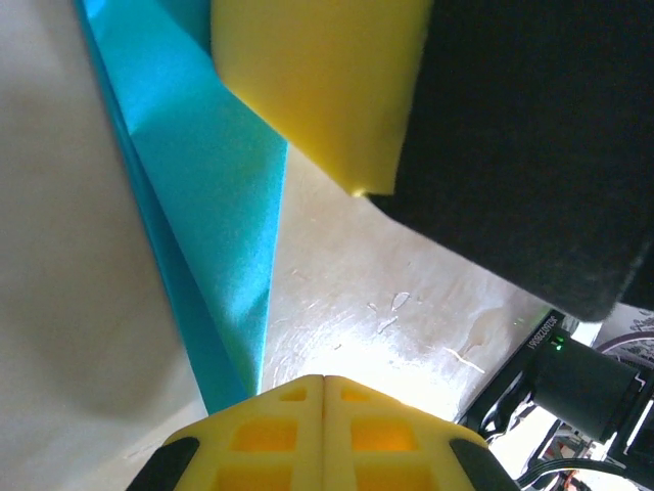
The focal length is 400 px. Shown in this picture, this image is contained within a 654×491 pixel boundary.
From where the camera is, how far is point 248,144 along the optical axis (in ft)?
0.250

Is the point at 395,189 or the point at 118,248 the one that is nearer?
the point at 395,189

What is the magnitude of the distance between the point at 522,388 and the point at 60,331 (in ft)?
1.074

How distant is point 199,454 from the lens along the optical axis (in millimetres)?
60

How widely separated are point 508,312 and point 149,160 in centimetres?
23.6

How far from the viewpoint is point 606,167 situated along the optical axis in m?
0.041

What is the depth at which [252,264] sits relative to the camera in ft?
0.287

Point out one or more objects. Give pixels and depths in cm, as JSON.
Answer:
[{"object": "folded teal paper", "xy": [215, 205], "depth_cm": 7.6}]

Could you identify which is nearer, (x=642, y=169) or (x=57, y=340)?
(x=642, y=169)

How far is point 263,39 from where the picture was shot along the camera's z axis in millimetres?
52

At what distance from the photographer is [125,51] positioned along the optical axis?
0.057m

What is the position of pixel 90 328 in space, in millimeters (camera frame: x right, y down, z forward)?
(-40, 14, 70)

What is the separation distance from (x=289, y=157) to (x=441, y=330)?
12.8 cm

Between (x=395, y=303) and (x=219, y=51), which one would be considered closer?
(x=219, y=51)

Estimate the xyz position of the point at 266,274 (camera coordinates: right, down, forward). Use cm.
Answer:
(-1.2, 0.6, 9.1)

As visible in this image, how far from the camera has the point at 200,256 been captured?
0.078 meters

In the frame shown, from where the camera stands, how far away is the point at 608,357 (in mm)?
302

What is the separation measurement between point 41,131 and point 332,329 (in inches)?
3.50
